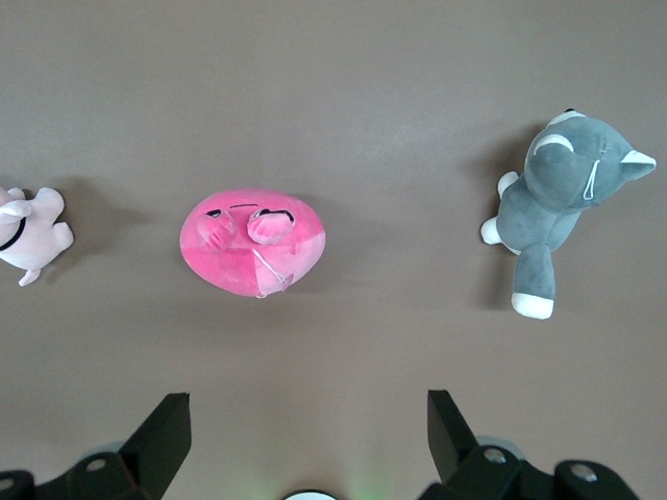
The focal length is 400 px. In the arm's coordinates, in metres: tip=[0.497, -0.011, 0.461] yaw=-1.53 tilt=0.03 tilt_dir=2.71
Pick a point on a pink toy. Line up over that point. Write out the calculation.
Pink toy: at (251, 242)
Going straight down, the gripper lands at: (330, 246)
Error right in the picture ≈ -0.088 m
Error up in the picture ≈ 0.026 m
Picture right, in the arm's axes = (cos(yaw), sin(yaw)) = (cos(-1.53), sin(-1.53)) = (0.041, -0.999)
Picture up, in the arm's axes = (-sin(yaw), cos(yaw)) = (0.999, 0.041)
Move = error right × picture right + error up × picture up = -0.088 × (0.041, -0.999) + 0.026 × (0.999, 0.041) = (0.022, 0.089) m
New position = tip + move = (0.497, -0.011) + (0.022, 0.089) = (0.519, 0.078) m
Length of the move = √(0.022² + 0.089²) = 0.092 m
Lined up before the move (within 0.02 m)? 0.092 ≥ 0.02, so no
